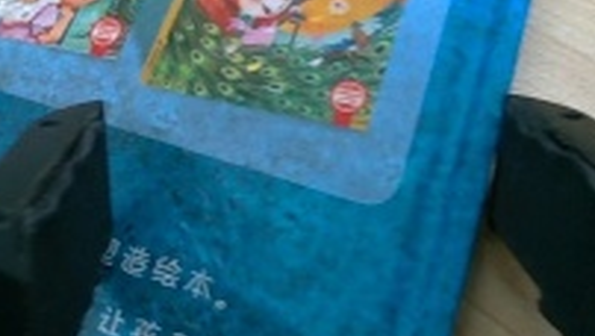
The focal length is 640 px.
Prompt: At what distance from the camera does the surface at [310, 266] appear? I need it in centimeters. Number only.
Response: 9.3

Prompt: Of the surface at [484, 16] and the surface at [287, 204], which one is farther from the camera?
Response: surface at [484, 16]

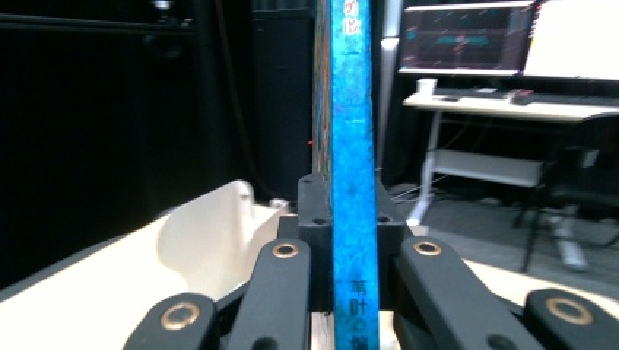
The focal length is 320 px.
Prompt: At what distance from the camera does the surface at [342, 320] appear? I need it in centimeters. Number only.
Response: 6.6

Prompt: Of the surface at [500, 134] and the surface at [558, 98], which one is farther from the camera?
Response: surface at [500, 134]

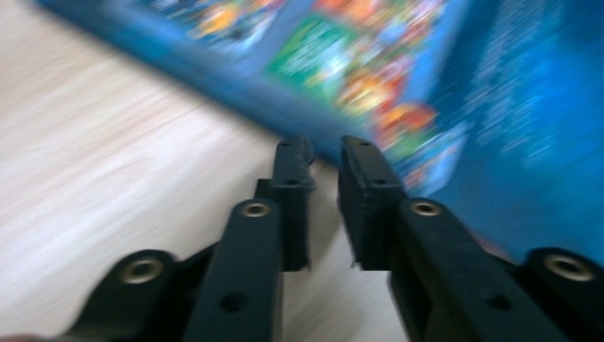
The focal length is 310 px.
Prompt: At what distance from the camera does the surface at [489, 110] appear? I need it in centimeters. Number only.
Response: 13.1

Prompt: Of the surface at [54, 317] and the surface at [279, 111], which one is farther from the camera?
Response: surface at [279, 111]

